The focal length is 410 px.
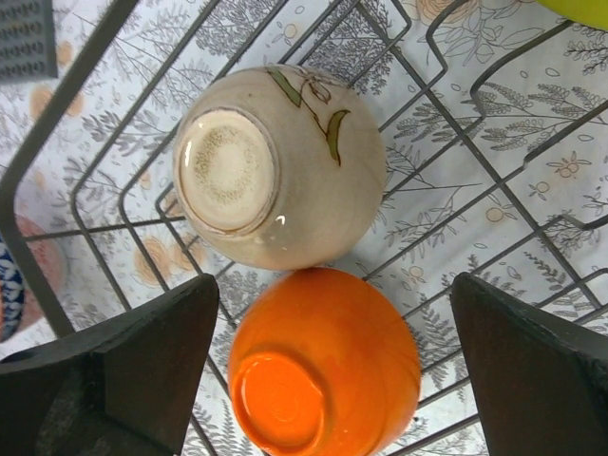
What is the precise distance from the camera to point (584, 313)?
0.202 metres

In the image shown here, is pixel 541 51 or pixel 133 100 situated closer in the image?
pixel 541 51

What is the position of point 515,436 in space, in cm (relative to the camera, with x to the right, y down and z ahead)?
(5.0, 5.0, 9.3)

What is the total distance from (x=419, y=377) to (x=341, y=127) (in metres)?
0.139

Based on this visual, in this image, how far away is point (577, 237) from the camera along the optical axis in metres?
0.200

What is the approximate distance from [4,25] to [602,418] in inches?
19.80

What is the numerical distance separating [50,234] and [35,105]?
0.121 m

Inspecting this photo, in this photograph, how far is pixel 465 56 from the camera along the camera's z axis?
0.217 m

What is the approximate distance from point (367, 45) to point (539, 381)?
0.214m

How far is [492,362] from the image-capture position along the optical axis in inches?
4.19

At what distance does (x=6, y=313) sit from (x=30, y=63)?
0.707 feet

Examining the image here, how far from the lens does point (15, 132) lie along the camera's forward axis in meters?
0.416

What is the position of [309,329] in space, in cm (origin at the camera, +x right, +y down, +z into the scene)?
(0.3, 5.0, 20.4)

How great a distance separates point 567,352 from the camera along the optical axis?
73mm

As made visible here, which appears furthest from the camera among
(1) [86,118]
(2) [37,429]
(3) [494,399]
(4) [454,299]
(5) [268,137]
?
(1) [86,118]

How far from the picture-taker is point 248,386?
0.697ft

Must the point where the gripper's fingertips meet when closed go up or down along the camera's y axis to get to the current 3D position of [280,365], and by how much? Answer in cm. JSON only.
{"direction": "down", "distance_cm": 4.7}

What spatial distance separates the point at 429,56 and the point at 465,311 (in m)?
0.157

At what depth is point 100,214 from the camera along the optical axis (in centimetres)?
37.1

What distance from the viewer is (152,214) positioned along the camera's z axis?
1.118 feet

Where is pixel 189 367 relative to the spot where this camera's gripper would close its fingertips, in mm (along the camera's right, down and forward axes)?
(-45, 21, -25)

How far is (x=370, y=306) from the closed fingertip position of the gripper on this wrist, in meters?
0.075

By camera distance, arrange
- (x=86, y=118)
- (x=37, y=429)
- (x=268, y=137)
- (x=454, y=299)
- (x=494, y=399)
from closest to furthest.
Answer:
(x=37, y=429) < (x=494, y=399) < (x=454, y=299) < (x=268, y=137) < (x=86, y=118)

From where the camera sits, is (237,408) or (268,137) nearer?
(268,137)

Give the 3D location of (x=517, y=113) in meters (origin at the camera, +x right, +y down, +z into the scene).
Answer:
(0.112, -0.060, 0.207)

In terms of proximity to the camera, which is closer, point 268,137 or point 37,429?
point 37,429

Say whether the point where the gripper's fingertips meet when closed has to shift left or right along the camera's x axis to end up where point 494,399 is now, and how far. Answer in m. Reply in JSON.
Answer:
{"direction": "right", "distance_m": 0.040}
